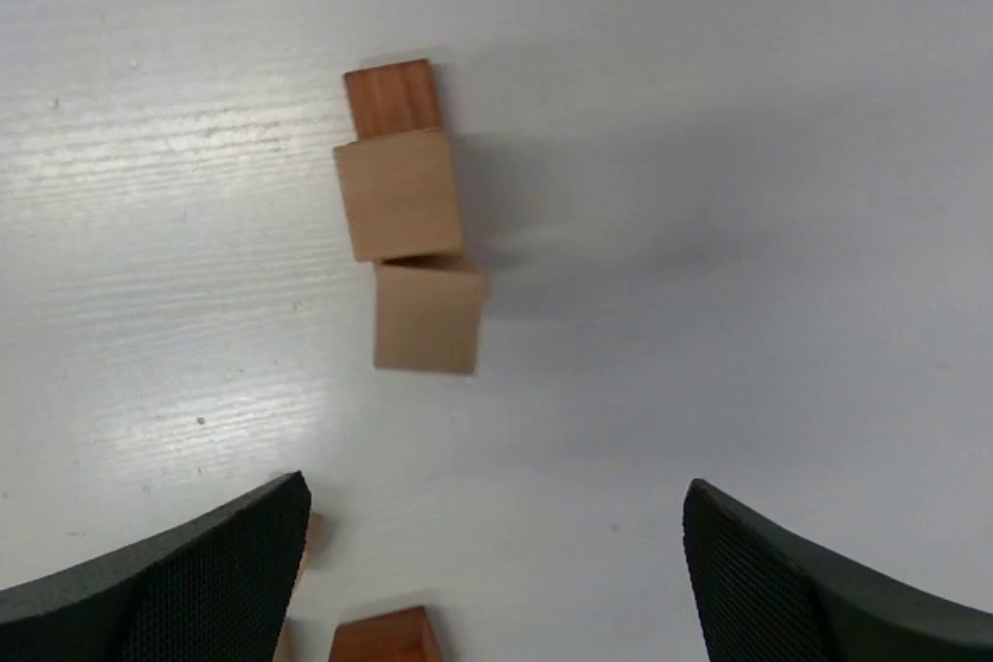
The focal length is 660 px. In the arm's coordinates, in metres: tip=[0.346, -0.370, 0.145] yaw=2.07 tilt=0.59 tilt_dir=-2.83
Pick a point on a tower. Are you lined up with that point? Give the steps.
Tower: pixel (406, 219)
Where the gripper would land: (467, 360)
Gap right in the picture ≈ -0.019 m
Gap up in the picture ≈ 0.057 m
Picture right, in the arm's axes = (cos(yaw), sin(yaw)) = (cos(2.07), sin(2.07)) = (-0.479, 0.878)
Picture up, in the arm's axes = (-sin(yaw), cos(yaw)) = (-0.878, -0.479)
Move = gap right × picture right + gap up × picture up = -0.019 × (-0.479, 0.878) + 0.057 × (-0.878, -0.479) = (-0.041, -0.044) m
New position = tip + move = (0.346, -0.370) + (-0.041, -0.044) = (0.305, -0.414) m
Distance to move = √((-0.041)² + (-0.044)²) = 0.060 m
Lined up (within 0.02 m)? 0.060 ≥ 0.02, so no
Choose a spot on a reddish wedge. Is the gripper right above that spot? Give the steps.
Reddish wedge: pixel (391, 659)
Where the gripper would land: (467, 360)
Gap right in the picture ≈ -0.035 m
Gap up in the picture ≈ -0.125 m
Picture right, in the arm's axes = (cos(yaw), sin(yaw)) = (cos(2.07), sin(2.07)) = (-0.479, 0.878)
Picture up, in the arm's axes = (-sin(yaw), cos(yaw)) = (-0.878, -0.479)
Move = gap right × picture right + gap up × picture up = -0.035 × (-0.479, 0.878) + (-0.125) × (-0.878, -0.479) = (0.127, 0.029) m
New position = tip + move = (0.346, -0.370) + (0.127, 0.029) = (0.473, -0.341) m
Distance to move = √(0.127² + 0.029²) = 0.130 m
Lined up (within 0.02 m)? 0.130 ≥ 0.02, so no
